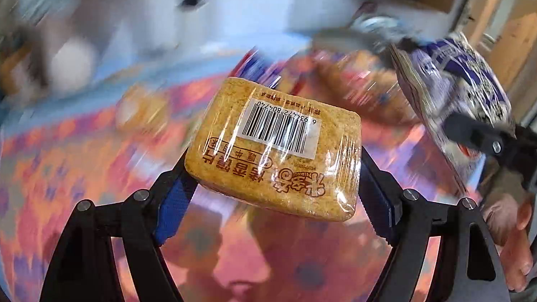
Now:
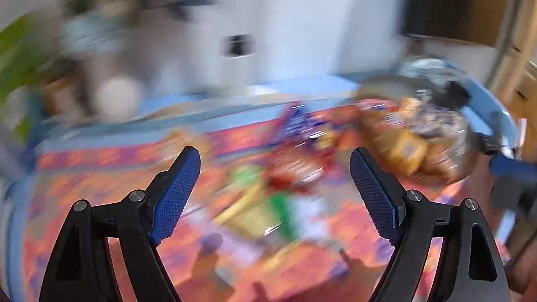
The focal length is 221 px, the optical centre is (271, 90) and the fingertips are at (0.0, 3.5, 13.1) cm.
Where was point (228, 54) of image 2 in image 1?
[180, 13]
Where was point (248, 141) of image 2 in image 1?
[206, 95]
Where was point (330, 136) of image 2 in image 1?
[289, 81]
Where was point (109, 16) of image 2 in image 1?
out of view
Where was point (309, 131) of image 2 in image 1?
[268, 80]
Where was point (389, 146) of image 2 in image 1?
[349, 92]
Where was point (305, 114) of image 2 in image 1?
[262, 63]
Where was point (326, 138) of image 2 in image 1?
[285, 83]
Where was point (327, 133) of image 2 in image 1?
[286, 79]
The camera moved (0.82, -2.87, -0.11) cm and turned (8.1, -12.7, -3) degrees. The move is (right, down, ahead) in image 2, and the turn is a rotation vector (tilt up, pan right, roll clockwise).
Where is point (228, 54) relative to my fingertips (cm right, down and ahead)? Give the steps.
Match in image 1: (180, 13)
Lens distortion: too large to triangulate
Depth ≈ 36.0 cm
Right of the camera ≈ -7.3 cm
Down from the camera ≈ -6.0 cm
From the fingertips = (right, down, depth) - fingertips = (-7.3, -6.0, 36.0) - (0.0, 3.5, 13.1) = (-7.3, -9.5, 22.9) cm
Would closing now pinch that exact spot? no
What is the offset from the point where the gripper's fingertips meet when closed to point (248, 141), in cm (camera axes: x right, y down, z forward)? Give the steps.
Match in image 1: (206, 95)
Lens distortion: too large to triangulate
Depth ≈ 33.0 cm
Right of the camera ≈ -3.6 cm
Down from the camera ≈ 7.8 cm
From the fingertips = (right, down, depth) - fingertips = (-3.6, 7.8, 33.0) - (0.0, 3.5, 13.1) = (-3.6, 4.3, 19.9) cm
Would closing now pinch that exact spot? no
